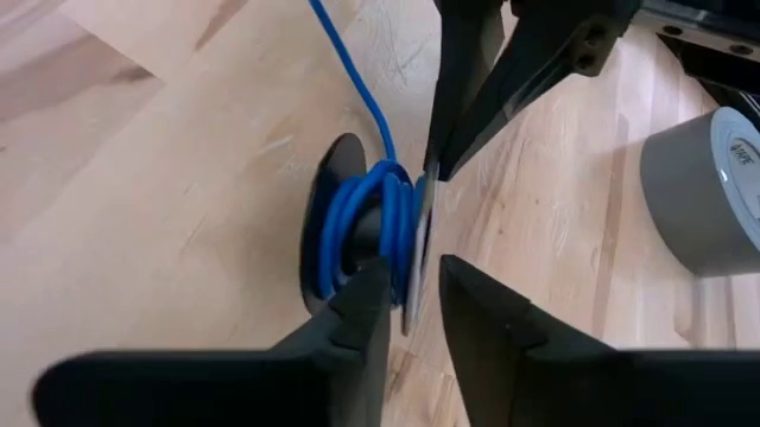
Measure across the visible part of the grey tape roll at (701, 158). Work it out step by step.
Actual span ≈ 12.7 cm
Opposite edges: (700, 118), (700, 275)
Span in pixels = 275 − 118 = 157 px
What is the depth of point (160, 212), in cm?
14.2
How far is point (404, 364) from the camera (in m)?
0.17
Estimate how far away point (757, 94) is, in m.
0.14
